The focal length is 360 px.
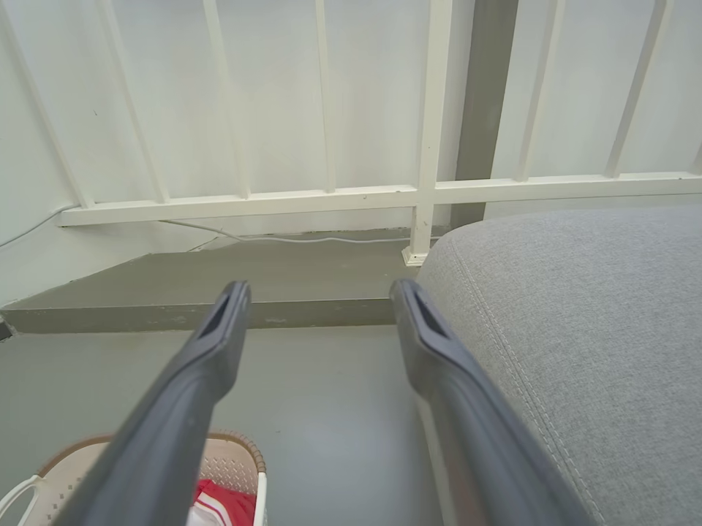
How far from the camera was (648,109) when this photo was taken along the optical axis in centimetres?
75.0

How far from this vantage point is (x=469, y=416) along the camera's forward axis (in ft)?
0.222

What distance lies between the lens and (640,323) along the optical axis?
284mm

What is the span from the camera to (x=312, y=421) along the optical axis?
1.953 feet

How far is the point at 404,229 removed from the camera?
1052mm

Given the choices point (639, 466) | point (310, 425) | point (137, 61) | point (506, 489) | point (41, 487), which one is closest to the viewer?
point (506, 489)

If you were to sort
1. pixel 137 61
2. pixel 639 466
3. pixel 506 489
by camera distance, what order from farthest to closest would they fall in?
pixel 137 61 > pixel 639 466 > pixel 506 489

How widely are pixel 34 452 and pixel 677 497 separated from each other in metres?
0.808

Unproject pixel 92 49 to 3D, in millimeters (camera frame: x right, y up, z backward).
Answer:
(-567, 474, -707)

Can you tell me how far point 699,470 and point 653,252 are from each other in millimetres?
218

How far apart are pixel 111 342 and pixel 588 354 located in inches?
34.52

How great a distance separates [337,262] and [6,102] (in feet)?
2.609

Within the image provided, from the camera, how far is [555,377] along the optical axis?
0.267 metres

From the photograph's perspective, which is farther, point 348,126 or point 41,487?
point 348,126

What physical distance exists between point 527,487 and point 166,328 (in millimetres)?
869

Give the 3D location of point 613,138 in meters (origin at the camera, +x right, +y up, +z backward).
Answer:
(0.571, 0.273, -0.832)

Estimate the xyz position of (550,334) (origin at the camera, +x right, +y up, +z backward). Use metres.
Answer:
(0.155, -0.057, -0.297)

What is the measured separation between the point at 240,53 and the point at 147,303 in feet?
2.089

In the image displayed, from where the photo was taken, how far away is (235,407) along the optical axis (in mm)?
616

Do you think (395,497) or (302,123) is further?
(302,123)

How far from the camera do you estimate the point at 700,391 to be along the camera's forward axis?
0.231 metres

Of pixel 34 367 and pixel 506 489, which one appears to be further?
pixel 34 367

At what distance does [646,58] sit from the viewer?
2.283 ft
